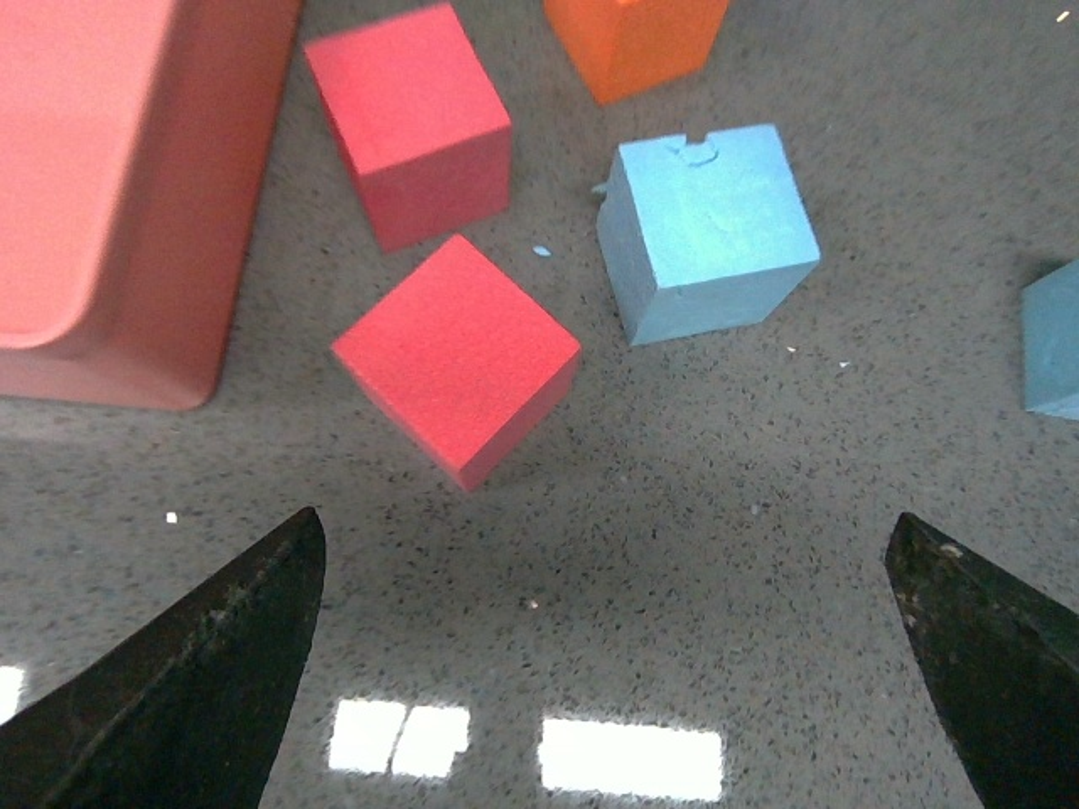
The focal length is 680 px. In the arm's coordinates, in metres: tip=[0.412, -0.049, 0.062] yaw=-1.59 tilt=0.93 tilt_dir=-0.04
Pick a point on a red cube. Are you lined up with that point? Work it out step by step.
Red cube: at (417, 113)
Going straight down, the gripper lands at: (539, 636)
Offset right in the image ~ -0.052 m
Offset up in the image ~ 0.172 m
Image right, in the arm's axes = (cos(yaw), sin(yaw)) = (cos(-1.59), sin(-1.59)) = (-0.019, -1.000)
Image up, in the arm's axes = (-sin(yaw), cos(yaw)) = (1.000, -0.019)
Move = offset right * image right + offset up * image up = -0.052 * (-0.019, -1.000) + 0.172 * (1.000, -0.019) = (0.173, 0.049) m
New position = tip + move = (0.412, -0.049) + (0.173, 0.049) = (0.585, 0.000) m
Length of the move = sqrt(0.173**2 + 0.049**2) = 0.180 m
Lined up (within 0.02 m)? 0.180 >= 0.02, so no
